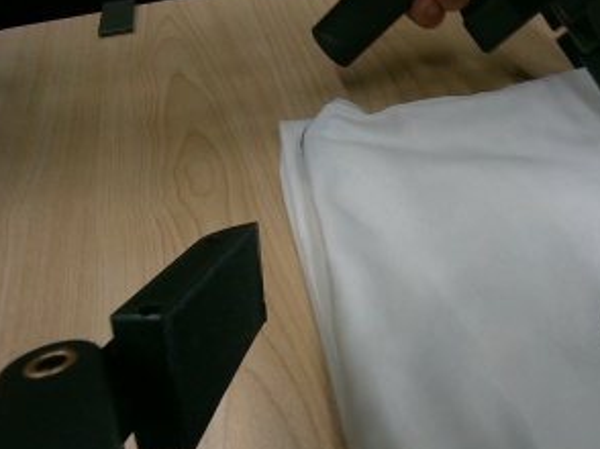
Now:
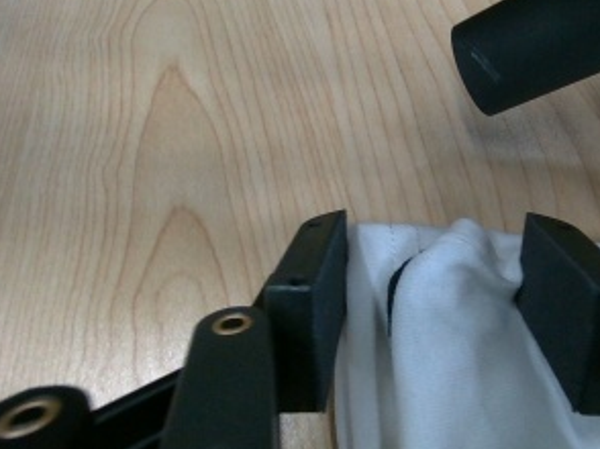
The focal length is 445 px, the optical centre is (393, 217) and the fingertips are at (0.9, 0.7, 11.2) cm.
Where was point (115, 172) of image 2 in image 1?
[154, 123]
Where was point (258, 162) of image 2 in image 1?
[233, 108]
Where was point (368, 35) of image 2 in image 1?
[292, 44]
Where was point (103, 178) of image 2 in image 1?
[147, 127]
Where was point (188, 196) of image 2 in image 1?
[196, 128]
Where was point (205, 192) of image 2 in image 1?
[205, 124]
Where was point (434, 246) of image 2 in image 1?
[319, 114]
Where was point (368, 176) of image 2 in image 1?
[295, 106]
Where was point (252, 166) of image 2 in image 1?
[230, 110]
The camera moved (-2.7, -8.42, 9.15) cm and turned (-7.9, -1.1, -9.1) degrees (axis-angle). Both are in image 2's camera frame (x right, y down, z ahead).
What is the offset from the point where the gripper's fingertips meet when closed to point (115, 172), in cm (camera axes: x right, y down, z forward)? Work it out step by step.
Same point in image 1: (154, 123)
Lens distortion: small
Corrected for the turn = (154, 123) rotated by (7.9, 1.1, 9.1) degrees = (178, 20)
Shift in y = 20 - 172 = -152 px
Pixels from centre = 20 - 217 = -197 px
Depth = (focal length * move down - pixels from centre * move ahead) / shift = (445 * (-8.42) - (-197) * 9.15) / (-152) = (-3746.9 - (-1802.55)) / (-152) = -1944.35 / (-152) = 12.8 cm
Right of the camera = (x - centre x) * depth / focal length = (115 - 393) * 12.8 / 445 = -8.0 cm
Down from the camera = (y - centre y) * depth / focal length = (172 - 217) * 12.8 / 445 = -1.3 cm
From the fingertips = (right, down, depth) - fingertips = (-8.0, -1.3, 12.8) - (0.9, 0.7, 11.2) = (-8.9, -2.0, 1.6) cm
Would closing now pinch that exact spot? no
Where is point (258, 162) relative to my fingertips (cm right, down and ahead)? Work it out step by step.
Same point in image 1: (233, 108)
Lens distortion: small
Corrected for the turn = (233, 108) rotated by (7.9, 1.1, 9.1) degrees = (260, 17)
Shift in y = 17 - 162 = -145 px
Pixels from centre = 17 - 217 = -200 px
Depth = (focal length * move down - pixels from centre * move ahead) / shift = (445 * (-8.42) - (-200) * 9.15) / (-145) = (-3746.9 - (-1830)) / (-145) = -1916.9 / (-145) = 13.2 cm
Right of the camera = (x - centre x) * depth / focal length = (258 - 393) * 13.2 / 445 = -4.0 cm
Down from the camera = (y - centre y) * depth / focal length = (162 - 217) * 13.2 / 445 = -1.6 cm
From the fingertips = (right, down, depth) - fingertips = (-4.0, -1.6, 13.2) - (0.9, 0.7, 11.2) = (-4.9, -2.3, 2.0) cm
Would closing now pinch that exact spot? no
